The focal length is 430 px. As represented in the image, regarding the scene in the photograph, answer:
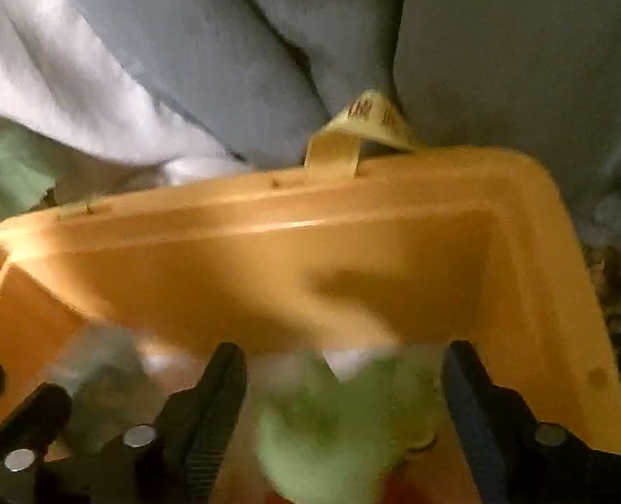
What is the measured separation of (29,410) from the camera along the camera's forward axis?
0.117 m

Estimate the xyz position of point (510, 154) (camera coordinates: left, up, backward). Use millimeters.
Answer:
(-77, 37, -152)

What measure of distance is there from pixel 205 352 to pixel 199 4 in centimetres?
21.2

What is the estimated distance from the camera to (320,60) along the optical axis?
0.636ft

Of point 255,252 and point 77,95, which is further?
point 77,95

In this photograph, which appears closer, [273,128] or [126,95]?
[273,128]

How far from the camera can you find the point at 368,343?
252 millimetres

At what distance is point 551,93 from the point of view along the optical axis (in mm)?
145

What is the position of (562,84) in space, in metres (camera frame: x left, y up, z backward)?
(-0.098, 0.066, -0.140)

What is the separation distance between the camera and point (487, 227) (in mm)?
165

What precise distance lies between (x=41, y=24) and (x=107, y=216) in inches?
6.59

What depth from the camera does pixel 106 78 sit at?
0.272 m

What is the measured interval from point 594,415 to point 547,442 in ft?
0.128

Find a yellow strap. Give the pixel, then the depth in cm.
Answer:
[366, 126], 14.7 cm

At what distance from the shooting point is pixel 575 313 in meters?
0.111

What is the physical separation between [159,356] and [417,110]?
0.234m

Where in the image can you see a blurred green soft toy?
[330,450]

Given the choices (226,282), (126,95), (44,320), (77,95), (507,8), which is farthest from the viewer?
(126,95)

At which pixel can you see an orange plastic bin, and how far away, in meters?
(267, 211), 0.174 meters

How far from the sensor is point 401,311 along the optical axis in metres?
0.222
